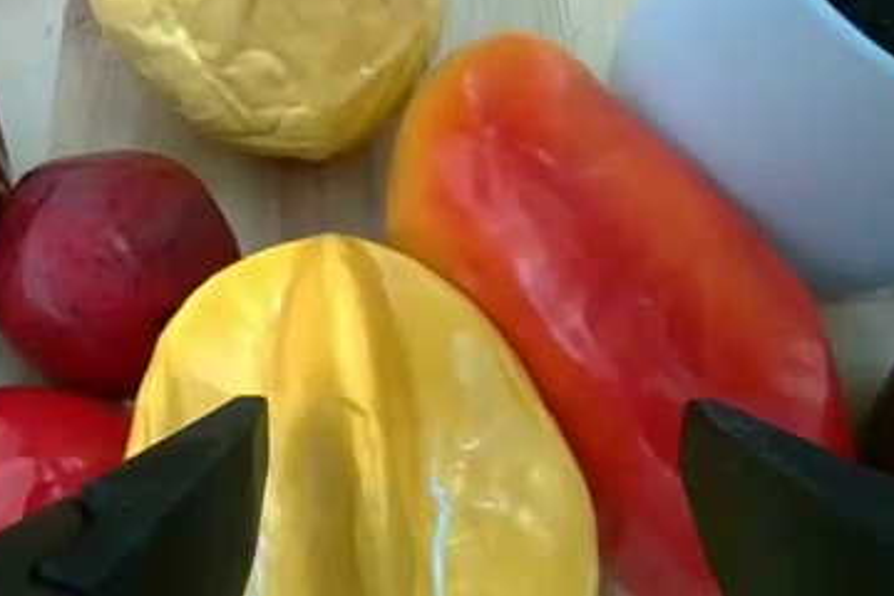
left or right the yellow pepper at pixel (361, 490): left
